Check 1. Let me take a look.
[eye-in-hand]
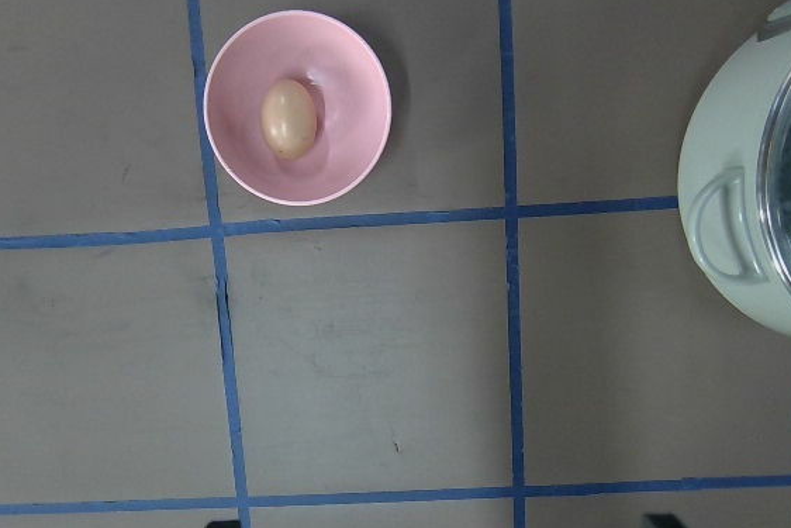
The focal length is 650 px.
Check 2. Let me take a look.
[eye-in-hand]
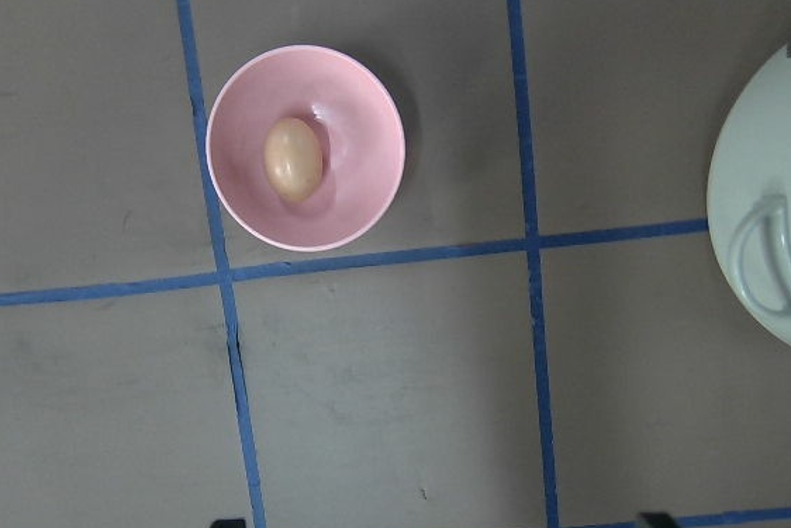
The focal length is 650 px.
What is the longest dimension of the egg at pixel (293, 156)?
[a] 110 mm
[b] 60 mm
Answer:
b
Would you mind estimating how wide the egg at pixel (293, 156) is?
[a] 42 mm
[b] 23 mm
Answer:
a
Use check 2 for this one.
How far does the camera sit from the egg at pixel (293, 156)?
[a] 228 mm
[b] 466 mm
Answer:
b
